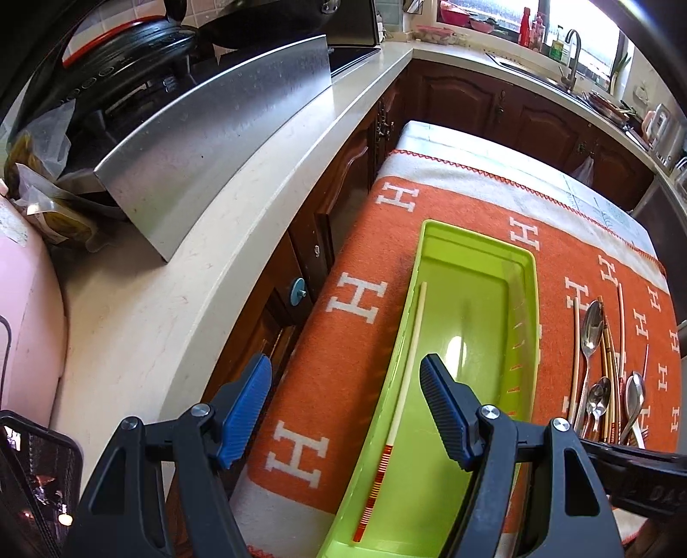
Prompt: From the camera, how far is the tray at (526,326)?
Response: ~18.7 cm

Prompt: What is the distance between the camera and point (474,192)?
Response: ~31.4 cm

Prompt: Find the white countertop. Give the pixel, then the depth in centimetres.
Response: (206,275), 15.2 cm

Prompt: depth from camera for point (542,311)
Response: ~22.6 cm

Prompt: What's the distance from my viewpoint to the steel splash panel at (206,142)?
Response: ~15.7 cm

